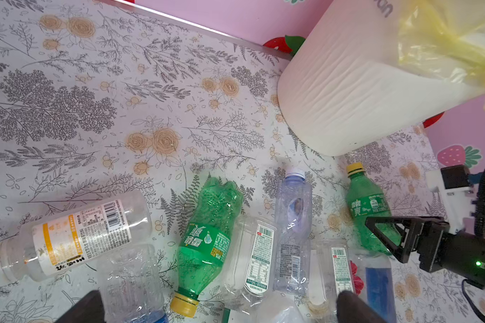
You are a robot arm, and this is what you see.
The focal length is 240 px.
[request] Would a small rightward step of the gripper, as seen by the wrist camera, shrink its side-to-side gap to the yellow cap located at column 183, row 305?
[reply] no
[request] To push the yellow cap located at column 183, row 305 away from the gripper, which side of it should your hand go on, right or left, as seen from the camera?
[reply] right
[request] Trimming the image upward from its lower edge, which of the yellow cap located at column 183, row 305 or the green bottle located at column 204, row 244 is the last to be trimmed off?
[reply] the green bottle
